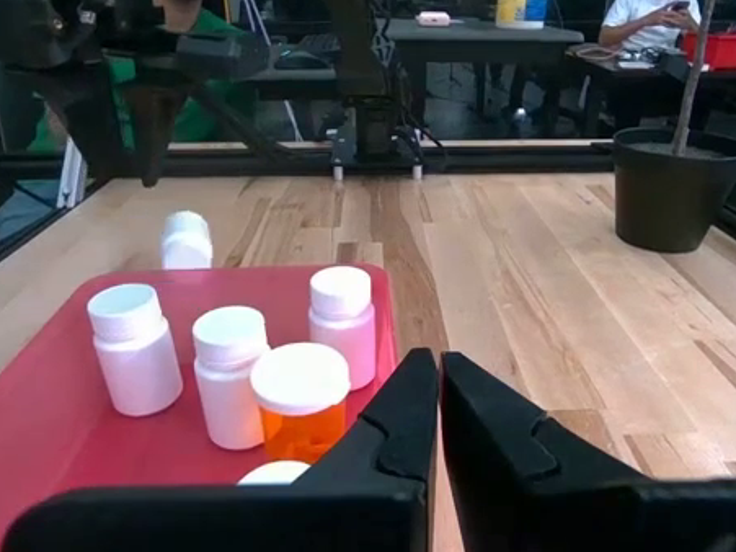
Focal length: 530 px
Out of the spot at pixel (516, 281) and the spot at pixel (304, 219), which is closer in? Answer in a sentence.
The spot at pixel (516, 281) is closer.
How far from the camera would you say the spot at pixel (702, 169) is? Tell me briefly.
Around 45.3 cm.
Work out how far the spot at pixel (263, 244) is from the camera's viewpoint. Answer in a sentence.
I'd say 54.9 cm.
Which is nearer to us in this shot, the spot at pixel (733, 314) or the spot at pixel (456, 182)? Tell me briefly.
The spot at pixel (733, 314), by the look of it.
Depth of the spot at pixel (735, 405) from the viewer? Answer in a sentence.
I'd estimate 31.4 cm.
